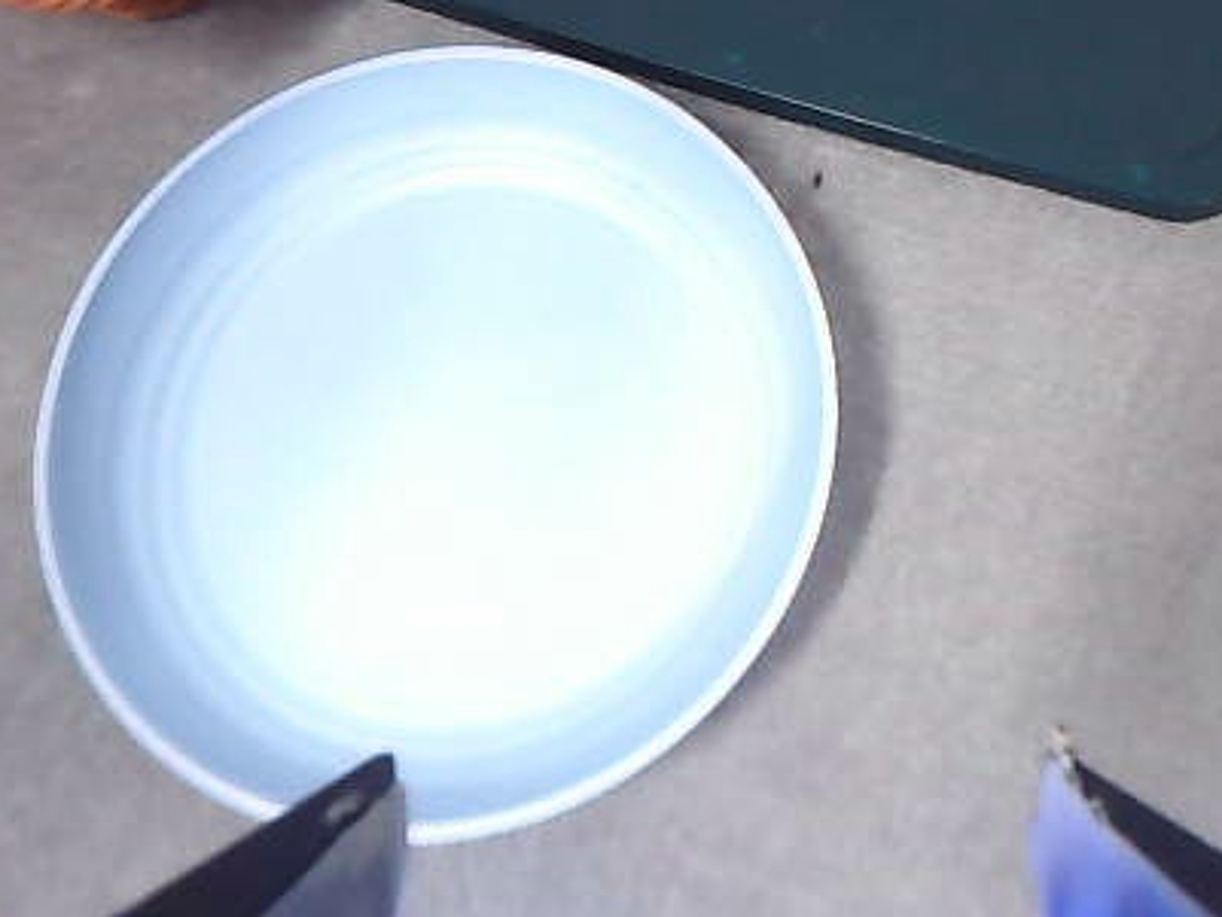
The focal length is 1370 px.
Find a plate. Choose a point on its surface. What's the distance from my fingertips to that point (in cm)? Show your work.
Where the fingertips would meet: pixel (720, 790), depth ≈ 13.4 cm
Plate: pixel (437, 437), depth ≈ 35.7 cm
Ahead = object depth - fingertip depth = 35.7 - 13.4 = 22.3 cm
Right of the fingertips ≈ -7.4 cm
Down from the fingertips ≈ -4.9 cm
Distance = √(ahead² + right² + down²) = √(22.3² + (-7.4)² + (-4.9)²) = 24.0 cm
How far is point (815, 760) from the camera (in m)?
0.326
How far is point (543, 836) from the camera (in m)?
0.331
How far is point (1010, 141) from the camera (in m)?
0.350
